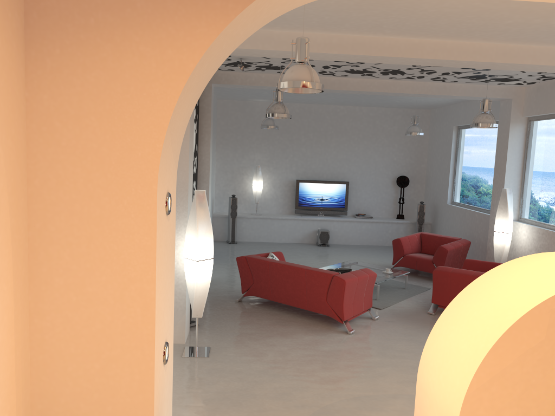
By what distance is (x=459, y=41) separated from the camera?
526 cm

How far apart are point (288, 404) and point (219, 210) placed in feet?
28.0

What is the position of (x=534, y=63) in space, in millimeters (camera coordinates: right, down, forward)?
(2859, -1606, 5344)

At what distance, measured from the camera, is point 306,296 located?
6.30m

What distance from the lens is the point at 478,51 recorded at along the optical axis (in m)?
5.29

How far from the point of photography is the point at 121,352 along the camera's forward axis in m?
1.97

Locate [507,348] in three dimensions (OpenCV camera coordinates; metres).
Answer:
(0.98, 0.60, 2.06)

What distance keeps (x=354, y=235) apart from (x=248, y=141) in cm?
361

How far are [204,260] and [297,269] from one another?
1.62 m

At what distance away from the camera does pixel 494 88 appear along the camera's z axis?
8.16 m

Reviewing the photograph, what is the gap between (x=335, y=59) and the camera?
5.54m

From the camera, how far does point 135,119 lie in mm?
1866

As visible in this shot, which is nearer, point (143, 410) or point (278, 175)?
point (143, 410)

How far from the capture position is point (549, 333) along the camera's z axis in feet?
6.77

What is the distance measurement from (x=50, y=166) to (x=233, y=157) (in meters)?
10.5

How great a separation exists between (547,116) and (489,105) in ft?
4.88

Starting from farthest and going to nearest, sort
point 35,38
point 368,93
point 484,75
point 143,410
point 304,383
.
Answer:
1. point 368,93
2. point 484,75
3. point 304,383
4. point 143,410
5. point 35,38

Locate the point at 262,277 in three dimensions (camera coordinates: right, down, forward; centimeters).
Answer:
(-21, 97, 669)

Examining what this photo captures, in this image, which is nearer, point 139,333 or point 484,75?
point 139,333

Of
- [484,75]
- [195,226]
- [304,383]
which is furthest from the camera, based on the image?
[484,75]

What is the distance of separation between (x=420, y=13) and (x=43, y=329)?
3.96 metres

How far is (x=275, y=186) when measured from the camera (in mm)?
12457
